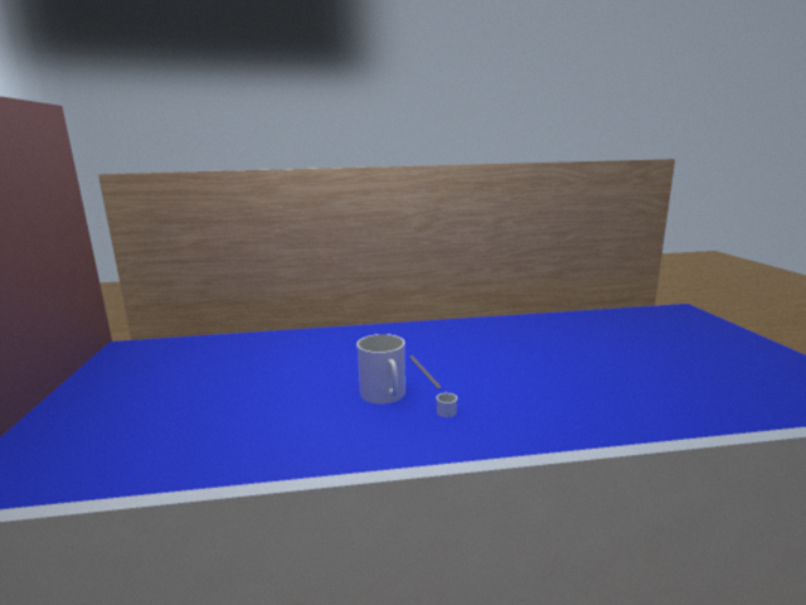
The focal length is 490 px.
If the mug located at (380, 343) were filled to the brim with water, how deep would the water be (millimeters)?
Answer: 109 mm.
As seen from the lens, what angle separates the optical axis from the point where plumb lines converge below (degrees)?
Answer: 72 deg.
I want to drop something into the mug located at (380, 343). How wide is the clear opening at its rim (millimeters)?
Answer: 90 mm.
